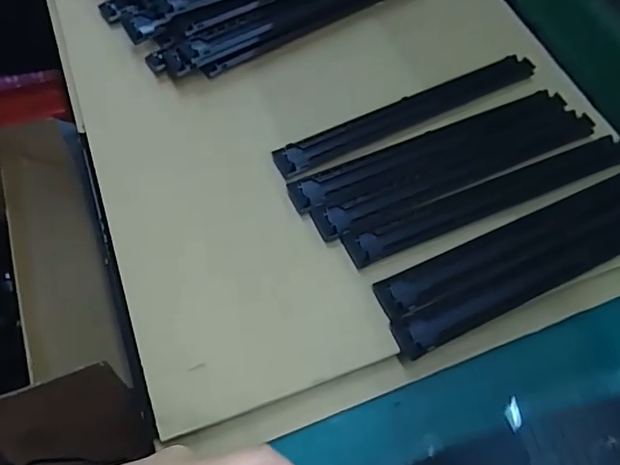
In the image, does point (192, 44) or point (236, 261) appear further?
point (192, 44)

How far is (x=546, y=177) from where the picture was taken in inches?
15.39

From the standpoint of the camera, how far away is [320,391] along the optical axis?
31.6cm

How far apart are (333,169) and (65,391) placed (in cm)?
38.6

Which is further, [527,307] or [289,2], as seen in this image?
[289,2]

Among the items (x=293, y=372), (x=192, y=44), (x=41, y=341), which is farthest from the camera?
(x=41, y=341)

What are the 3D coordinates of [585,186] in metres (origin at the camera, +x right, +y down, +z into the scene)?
(0.201, -0.034, 0.385)

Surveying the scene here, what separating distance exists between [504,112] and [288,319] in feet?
0.798

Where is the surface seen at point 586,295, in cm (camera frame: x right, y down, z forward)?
(18.4, 4.2, 35.1)

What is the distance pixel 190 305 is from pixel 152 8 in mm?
252

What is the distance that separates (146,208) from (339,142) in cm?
14.6

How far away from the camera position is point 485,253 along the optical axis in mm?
351

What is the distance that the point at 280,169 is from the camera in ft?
1.230

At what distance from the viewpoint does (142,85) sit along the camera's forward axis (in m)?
0.420

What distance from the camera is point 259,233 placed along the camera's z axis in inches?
13.86

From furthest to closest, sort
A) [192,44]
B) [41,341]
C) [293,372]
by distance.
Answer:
[41,341]
[192,44]
[293,372]

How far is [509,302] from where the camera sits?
33.1 centimetres

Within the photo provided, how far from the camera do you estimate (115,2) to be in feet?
1.480

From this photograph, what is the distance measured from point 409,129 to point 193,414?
0.253m

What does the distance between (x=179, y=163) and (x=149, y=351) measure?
140 mm

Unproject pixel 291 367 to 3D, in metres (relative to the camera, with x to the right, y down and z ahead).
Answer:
(-0.011, 0.080, 0.313)

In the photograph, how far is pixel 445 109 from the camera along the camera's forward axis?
1.366 feet

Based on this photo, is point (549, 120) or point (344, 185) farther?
point (549, 120)
